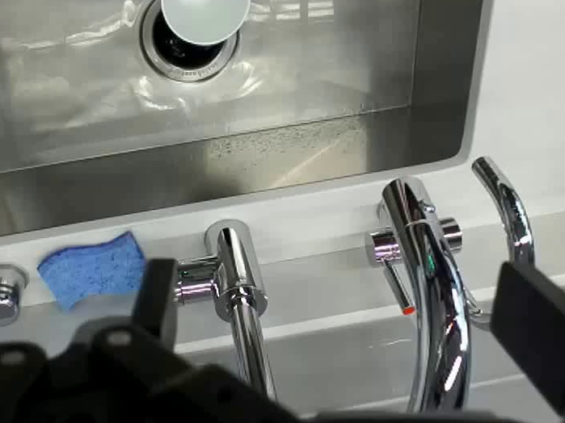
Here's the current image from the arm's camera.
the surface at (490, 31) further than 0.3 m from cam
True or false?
true

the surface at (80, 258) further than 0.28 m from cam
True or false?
true

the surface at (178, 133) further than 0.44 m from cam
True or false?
true

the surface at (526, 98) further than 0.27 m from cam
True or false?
true

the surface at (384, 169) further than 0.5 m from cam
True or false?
true

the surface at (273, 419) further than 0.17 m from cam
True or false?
false

